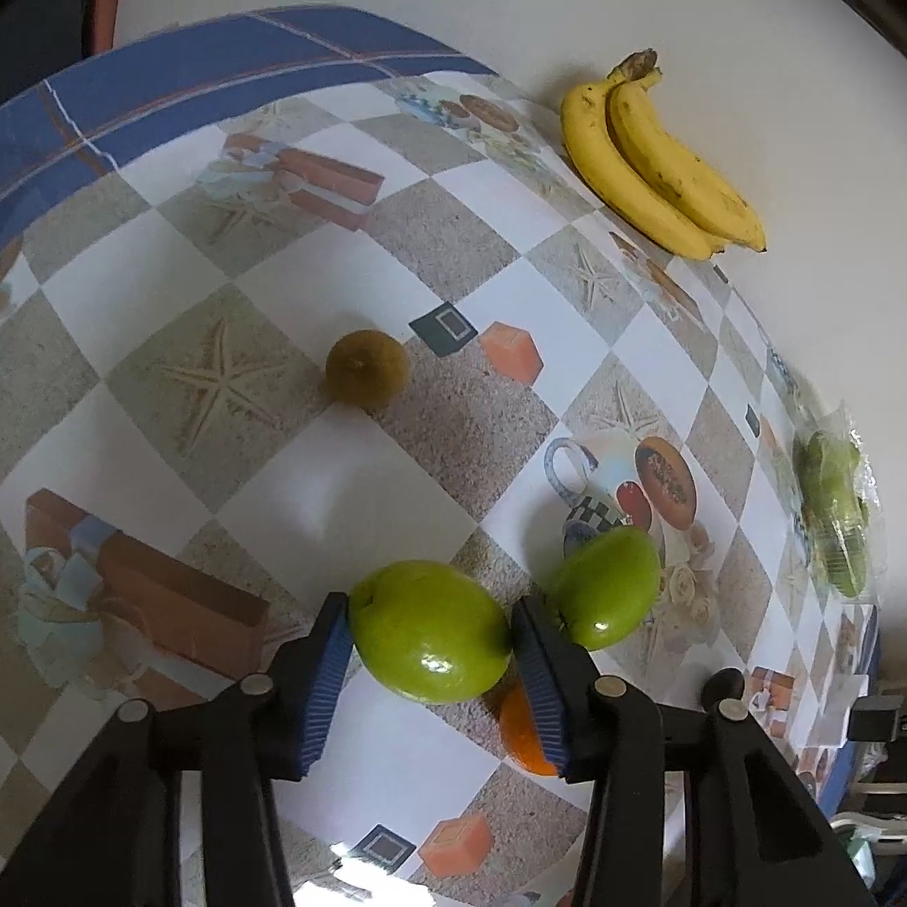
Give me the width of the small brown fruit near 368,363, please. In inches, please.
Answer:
~1.1in
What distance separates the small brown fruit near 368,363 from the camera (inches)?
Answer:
~5.1in
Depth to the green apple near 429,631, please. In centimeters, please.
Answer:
~10.2cm
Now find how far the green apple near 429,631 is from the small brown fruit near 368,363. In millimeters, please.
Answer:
~81mm
